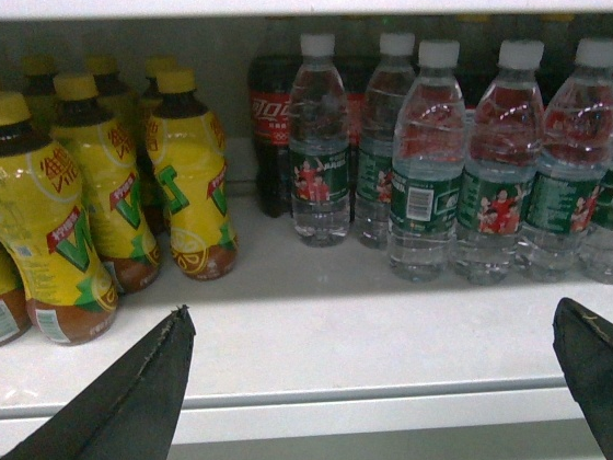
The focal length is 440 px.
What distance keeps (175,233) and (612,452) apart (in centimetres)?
39.5

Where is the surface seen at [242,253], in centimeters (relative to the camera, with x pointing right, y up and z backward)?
(-7.1, -2.7, -50.0)

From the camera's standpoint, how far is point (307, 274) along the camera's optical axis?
0.463m

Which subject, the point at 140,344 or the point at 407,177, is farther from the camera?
the point at 407,177

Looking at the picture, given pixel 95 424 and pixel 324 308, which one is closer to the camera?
pixel 95 424

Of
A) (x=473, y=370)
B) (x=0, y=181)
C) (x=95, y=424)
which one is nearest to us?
(x=95, y=424)

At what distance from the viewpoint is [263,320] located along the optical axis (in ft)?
1.332

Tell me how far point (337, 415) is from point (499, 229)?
8.56 inches

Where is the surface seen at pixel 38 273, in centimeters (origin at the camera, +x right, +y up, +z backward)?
(-20.3, -3.3, -34.4)

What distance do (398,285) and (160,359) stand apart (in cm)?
37.8

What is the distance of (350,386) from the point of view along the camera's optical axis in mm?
339

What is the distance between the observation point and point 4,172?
302 mm

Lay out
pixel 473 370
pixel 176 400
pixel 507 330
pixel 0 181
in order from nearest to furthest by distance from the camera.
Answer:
pixel 176 400 → pixel 0 181 → pixel 473 370 → pixel 507 330

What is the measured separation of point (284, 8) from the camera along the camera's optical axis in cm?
19.7

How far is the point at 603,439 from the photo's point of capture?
83 mm

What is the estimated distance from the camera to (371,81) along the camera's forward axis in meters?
0.426

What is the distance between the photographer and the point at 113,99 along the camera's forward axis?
440 mm

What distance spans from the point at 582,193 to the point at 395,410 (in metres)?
0.249

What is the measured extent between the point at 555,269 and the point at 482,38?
0.273 meters

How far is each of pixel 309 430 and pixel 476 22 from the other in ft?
1.500

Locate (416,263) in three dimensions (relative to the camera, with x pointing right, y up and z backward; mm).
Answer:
(109, -33, -430)

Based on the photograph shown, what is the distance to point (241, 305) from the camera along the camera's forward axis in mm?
425

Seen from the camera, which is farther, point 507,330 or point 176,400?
point 507,330
